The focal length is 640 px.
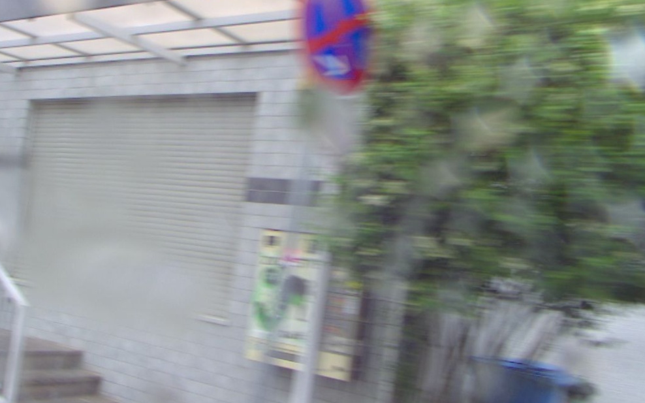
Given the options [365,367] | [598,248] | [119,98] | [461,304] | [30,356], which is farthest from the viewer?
[119,98]

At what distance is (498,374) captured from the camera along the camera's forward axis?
12.9 feet

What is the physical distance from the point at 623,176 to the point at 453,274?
0.80 metres

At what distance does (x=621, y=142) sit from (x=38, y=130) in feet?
20.6

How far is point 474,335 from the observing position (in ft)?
10.7

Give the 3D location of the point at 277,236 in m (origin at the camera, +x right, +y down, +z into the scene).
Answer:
(-0.36, 0.27, 5.12)

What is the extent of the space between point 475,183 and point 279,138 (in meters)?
2.89

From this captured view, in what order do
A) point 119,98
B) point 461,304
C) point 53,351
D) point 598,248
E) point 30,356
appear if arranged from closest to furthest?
point 598,248, point 461,304, point 30,356, point 53,351, point 119,98

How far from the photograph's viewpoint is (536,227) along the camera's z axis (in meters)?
2.82

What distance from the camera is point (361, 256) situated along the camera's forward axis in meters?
3.29

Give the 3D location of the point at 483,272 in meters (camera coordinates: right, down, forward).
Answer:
(0.73, 0.32, 2.98)

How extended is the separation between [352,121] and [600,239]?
57.9 inches

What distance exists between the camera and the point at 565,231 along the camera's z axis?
2831mm

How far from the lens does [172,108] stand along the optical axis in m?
6.35

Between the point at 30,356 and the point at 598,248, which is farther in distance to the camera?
the point at 30,356

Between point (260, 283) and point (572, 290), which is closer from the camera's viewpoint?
point (572, 290)

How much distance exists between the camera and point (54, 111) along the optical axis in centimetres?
714

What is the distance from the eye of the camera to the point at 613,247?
2.74 m

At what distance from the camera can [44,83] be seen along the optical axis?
716 cm

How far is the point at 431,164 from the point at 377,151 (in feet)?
1.31

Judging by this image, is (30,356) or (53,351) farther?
(53,351)

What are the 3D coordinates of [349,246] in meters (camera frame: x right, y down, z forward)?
(0.14, 0.22, 3.29)

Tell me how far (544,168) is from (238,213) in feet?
11.2
